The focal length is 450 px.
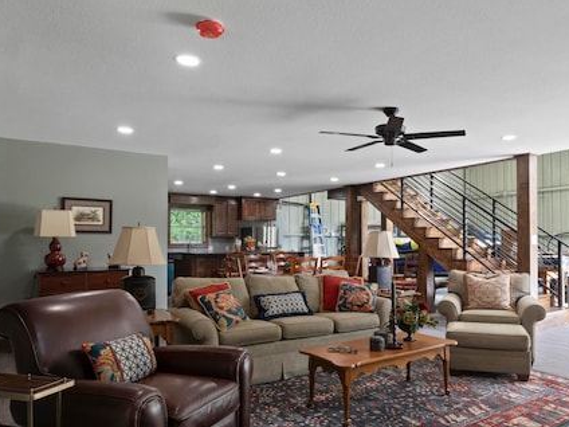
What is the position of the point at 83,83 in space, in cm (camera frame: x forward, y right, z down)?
(373, -154, -99)

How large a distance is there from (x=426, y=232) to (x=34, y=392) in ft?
22.2

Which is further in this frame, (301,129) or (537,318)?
(301,129)

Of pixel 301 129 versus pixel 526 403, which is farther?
pixel 301 129

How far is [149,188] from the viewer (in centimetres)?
632

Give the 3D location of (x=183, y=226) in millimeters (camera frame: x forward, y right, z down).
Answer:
(11544, -2496, 344)

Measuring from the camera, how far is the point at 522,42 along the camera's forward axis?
2.74 meters

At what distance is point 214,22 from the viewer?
2629 millimetres

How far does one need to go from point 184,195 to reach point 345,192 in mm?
3972

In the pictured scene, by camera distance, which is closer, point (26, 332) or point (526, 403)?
point (26, 332)

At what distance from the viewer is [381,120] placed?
177 inches

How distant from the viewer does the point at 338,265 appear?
28.5 ft

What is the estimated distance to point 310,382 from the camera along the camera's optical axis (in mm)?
3176

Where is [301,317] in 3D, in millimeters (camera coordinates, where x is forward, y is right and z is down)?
(4210, 166, 991)

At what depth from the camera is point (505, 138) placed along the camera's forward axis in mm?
5192

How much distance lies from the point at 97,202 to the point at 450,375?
4683mm

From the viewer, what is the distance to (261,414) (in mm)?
3100

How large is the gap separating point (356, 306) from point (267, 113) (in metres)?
2.11

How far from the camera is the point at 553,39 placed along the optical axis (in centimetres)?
268

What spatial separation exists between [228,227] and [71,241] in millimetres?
6025

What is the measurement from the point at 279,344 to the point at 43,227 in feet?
9.56

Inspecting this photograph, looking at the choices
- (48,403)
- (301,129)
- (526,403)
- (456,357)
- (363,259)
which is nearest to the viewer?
(48,403)

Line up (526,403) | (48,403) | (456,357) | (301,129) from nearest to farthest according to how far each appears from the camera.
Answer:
(48,403) < (526,403) < (456,357) < (301,129)
